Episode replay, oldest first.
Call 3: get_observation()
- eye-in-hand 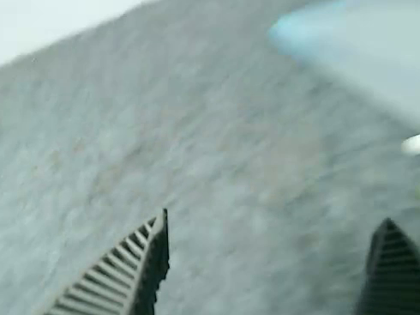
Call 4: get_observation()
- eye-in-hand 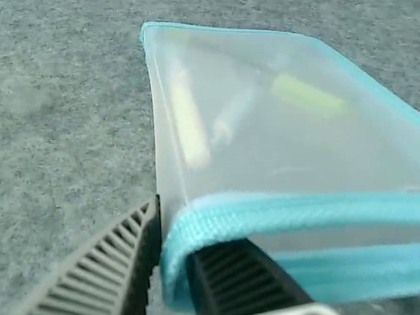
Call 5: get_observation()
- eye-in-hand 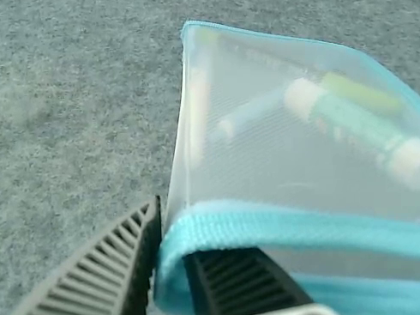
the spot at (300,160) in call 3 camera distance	244 millimeters
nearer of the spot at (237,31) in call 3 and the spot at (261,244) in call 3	The spot at (261,244) in call 3
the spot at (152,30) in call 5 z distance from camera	277 millimeters
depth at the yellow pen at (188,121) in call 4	207 millimeters
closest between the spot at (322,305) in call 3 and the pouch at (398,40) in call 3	The spot at (322,305) in call 3
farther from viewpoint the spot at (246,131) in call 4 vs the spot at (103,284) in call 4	The spot at (246,131) in call 4
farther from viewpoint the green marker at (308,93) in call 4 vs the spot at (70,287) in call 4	The green marker at (308,93) in call 4
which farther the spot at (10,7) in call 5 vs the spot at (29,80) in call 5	The spot at (10,7) in call 5
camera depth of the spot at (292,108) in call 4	229 millimeters
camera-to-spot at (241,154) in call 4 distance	198 millimeters
